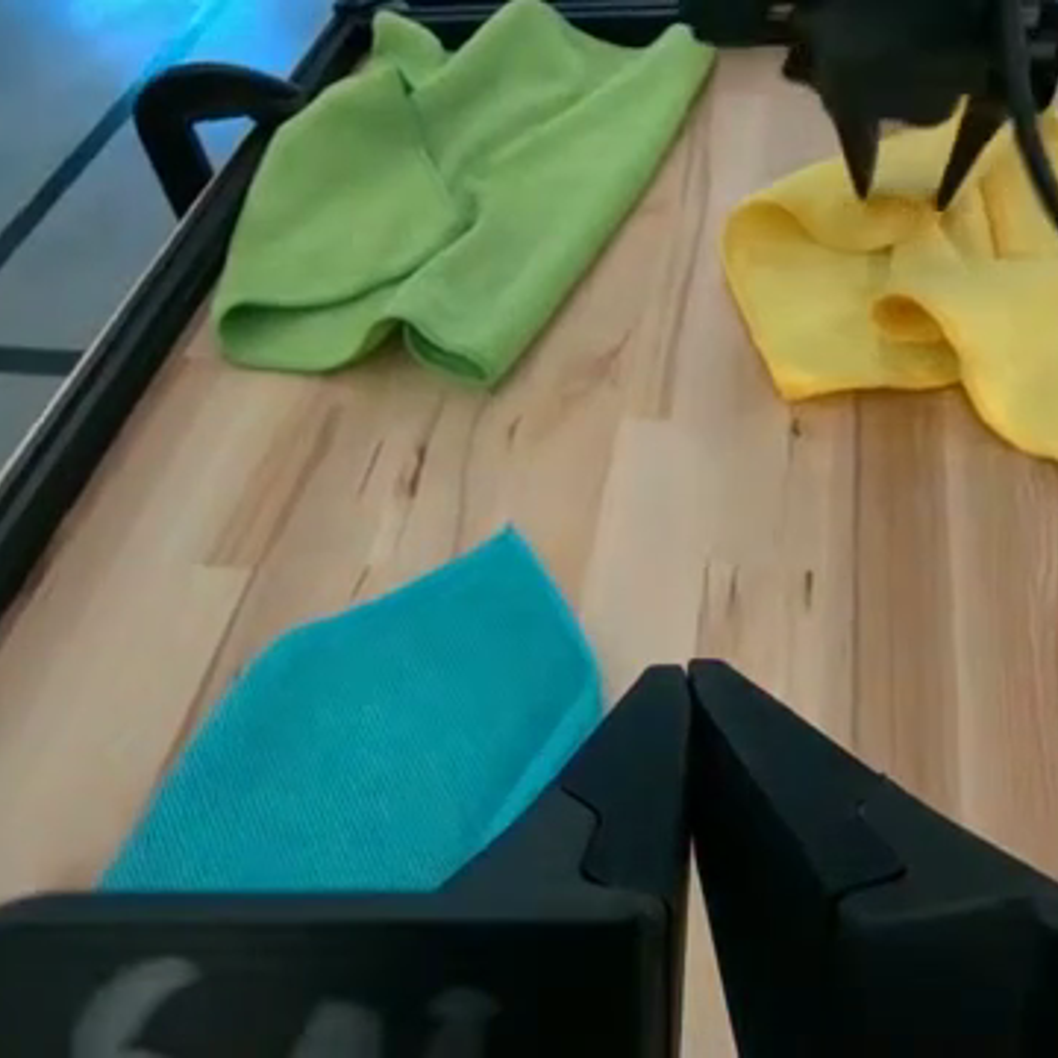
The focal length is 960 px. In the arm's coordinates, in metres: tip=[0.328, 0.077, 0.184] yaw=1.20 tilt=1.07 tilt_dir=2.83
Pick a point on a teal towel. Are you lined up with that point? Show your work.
Teal towel: at (404, 718)
Where the gripper would land if it went straight down: below the picture
Offset right in the picture ≈ -0.093 m
Offset up in the picture ≈ 0.108 m
Picture right, in the arm's axes = (cos(yaw), sin(yaw)) = (cos(1.20), sin(1.20)) = (0.362, 0.932)
Picture up, in the arm's axes = (-sin(yaw), cos(yaw)) = (-0.932, 0.362)
Move = offset right × picture right + offset up × picture up = -0.093 × (0.362, 0.932) + 0.108 × (-0.932, 0.362) = (-0.134, -0.048) m
Goal = tip + move = (0.328, 0.077) + (-0.134, -0.048) = (0.194, 0.029) m
Length of the move = √((-0.134)² + (-0.048)²) = 0.142 m
Lined up (within 0.02 m)? 0.142 ≥ 0.02, so no
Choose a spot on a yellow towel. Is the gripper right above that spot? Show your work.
Yellow towel: at (900, 295)
Where the gripper would land if it went straight down: below the picture
Offset right in the picture ≈ 0.098 m
Offset up in the picture ≈ 0.264 m
Picture right, in the arm's axes = (cos(yaw), sin(yaw)) = (cos(1.20), sin(1.20)) = (0.362, 0.932)
Picture up, in the arm's axes = (-sin(yaw), cos(yaw)) = (-0.932, 0.362)
Move = offset right × picture right + offset up × picture up = 0.098 × (0.362, 0.932) + 0.264 × (-0.932, 0.362) = (-0.211, 0.187) m
Goal = tip + move = (0.328, 0.077) + (-0.211, 0.187) = (0.117, 0.264) m
Length of the move = √((-0.211)² + 0.187²) = 0.282 m
Lined up (within 0.02 m)? 0.282 ≥ 0.02, so no
